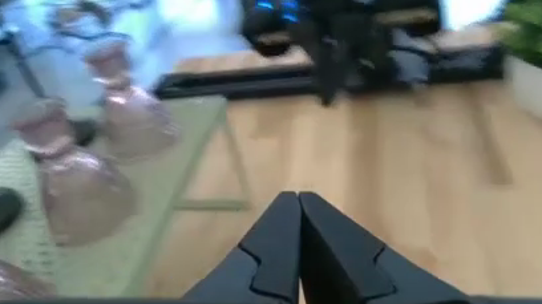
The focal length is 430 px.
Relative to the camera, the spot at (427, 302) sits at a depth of 0.055 m.
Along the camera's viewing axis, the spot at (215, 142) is 0.632 m out.
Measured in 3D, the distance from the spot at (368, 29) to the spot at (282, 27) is 0.083 m.
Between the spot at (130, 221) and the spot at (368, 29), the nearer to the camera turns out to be the spot at (130, 221).
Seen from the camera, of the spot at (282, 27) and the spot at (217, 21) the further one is the spot at (217, 21).
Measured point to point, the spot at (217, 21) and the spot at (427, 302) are 3.749 m apart.
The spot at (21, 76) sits 3.412 m from the camera.
